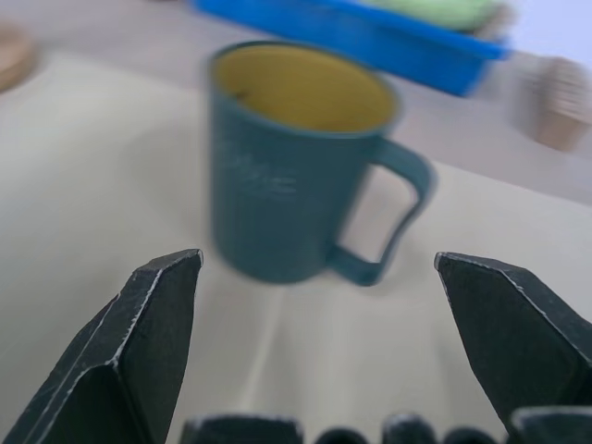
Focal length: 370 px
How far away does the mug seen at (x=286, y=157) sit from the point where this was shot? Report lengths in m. 0.124
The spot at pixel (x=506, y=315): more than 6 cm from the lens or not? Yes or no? yes
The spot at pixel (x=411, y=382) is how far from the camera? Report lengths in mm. 159
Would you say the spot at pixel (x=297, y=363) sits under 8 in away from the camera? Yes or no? yes
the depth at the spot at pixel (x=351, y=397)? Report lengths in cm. 15.2
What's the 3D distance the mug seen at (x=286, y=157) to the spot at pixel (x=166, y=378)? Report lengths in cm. 7.8
